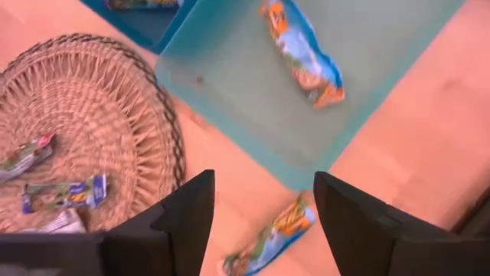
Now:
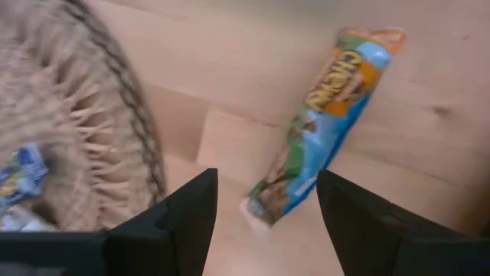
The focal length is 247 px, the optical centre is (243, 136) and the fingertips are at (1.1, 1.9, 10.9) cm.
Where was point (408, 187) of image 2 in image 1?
out of view
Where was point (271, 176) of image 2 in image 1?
[242, 253]
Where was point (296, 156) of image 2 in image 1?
[259, 248]
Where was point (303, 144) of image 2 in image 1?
[264, 243]
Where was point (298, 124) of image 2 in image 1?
[265, 232]
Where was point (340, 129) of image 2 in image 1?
[285, 243]
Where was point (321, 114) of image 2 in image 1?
[278, 232]
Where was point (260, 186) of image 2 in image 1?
[234, 256]
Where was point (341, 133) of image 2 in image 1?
[285, 245]
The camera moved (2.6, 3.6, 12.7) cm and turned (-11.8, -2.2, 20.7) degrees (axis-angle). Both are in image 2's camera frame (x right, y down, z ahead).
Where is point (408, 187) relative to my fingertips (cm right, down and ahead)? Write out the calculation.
Match in image 1: out of view, so can't triangulate
Depth ≈ 14.5 cm
Right of the camera ≈ 9.8 cm
Down from the camera ≈ 3.1 cm
From the fingertips = (right, down, depth) - fingertips = (9.8, 3.1, 14.5) - (1.1, 1.9, 10.9) = (8.7, 1.2, 3.6) cm
Is that point where the fingertips would close? no
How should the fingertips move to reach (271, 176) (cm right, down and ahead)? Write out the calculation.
Match in image 1: (242, 253)
Lens distortion: small, but the point shifts too little to triangulate reliably
Depth ≈ 14.3 cm
Right of the camera = (x - centre x) · depth / focal length = (271 - 243) · 14.3 / 247 = 1.6 cm
Down from the camera = (y - centre y) · depth / focal length = (176 - 136) · 14.3 / 247 = 2.3 cm
From the fingertips = (right, down, depth) - fingertips = (1.6, 2.3, 14.3) - (1.1, 1.9, 10.9) = (0.5, 0.4, 3.4) cm
Is that point where the fingertips would close? no
